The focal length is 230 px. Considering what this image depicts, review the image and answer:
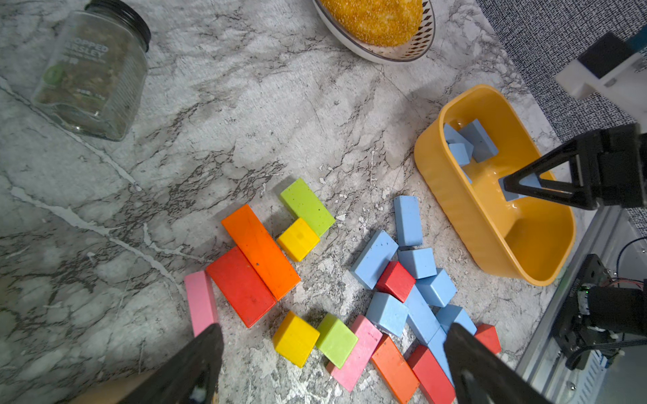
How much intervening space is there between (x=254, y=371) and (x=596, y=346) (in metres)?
0.480

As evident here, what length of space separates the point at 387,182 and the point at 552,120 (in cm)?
50.8

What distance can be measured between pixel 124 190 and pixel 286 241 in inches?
5.75

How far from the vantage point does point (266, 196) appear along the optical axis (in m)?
0.237

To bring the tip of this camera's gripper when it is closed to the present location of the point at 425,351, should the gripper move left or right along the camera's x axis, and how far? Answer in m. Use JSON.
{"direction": "right", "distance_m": 0.104}

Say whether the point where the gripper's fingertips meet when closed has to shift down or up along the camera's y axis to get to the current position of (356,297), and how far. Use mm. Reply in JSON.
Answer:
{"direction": "down", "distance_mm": 44}

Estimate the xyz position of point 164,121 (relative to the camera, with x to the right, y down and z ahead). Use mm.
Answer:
(-160, -76, 218)

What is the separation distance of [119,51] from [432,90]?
383 mm

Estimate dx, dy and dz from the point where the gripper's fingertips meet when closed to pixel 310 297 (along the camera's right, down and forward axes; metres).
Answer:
(-0.020, 0.038, 0.137)

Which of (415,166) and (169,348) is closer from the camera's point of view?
(169,348)

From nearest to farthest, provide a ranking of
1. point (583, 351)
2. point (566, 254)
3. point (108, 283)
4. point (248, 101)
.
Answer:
point (108, 283), point (248, 101), point (566, 254), point (583, 351)

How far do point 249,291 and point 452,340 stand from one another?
0.502 feet

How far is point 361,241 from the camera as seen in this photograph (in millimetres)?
265

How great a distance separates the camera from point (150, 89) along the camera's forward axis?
8.63 inches

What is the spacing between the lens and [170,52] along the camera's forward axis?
233 mm

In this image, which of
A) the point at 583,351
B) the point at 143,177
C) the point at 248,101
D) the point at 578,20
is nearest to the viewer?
the point at 143,177

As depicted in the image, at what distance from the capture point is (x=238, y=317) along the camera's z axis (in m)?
0.206

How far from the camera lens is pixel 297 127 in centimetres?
26.6

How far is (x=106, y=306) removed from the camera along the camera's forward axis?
6.95 inches

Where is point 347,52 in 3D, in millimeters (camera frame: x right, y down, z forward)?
(24, -201, 316)

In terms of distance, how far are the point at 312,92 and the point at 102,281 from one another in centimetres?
26.9

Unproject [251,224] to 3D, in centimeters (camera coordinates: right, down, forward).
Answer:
(-7.4, 1.7, 21.3)

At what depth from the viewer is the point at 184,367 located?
2.80 inches

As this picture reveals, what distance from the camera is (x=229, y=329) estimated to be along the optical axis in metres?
0.202

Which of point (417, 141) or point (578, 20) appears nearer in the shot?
point (417, 141)

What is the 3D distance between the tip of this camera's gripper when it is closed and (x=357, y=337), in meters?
0.151

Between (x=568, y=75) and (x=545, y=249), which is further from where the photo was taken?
(x=545, y=249)
